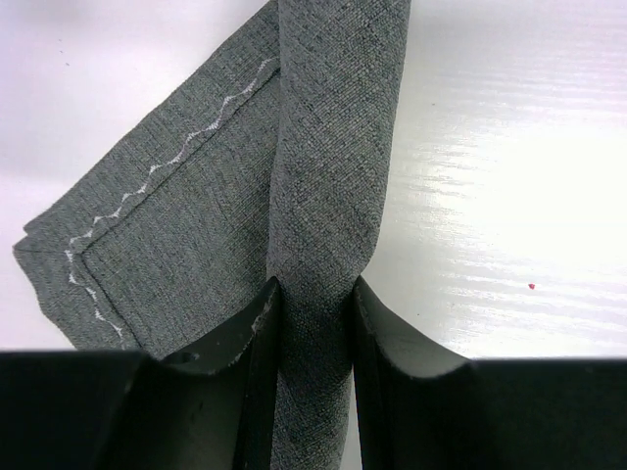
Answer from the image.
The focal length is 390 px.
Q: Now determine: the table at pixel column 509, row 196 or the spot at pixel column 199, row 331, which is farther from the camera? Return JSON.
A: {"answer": "spot at pixel column 199, row 331"}
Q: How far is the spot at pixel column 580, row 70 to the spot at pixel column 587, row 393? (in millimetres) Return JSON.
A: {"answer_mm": 143}
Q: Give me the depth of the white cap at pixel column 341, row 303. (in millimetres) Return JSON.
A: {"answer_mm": null}
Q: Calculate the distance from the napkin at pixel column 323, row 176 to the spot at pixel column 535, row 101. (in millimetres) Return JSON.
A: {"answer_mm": 84}
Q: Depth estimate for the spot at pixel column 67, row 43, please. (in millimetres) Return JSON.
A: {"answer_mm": 191}
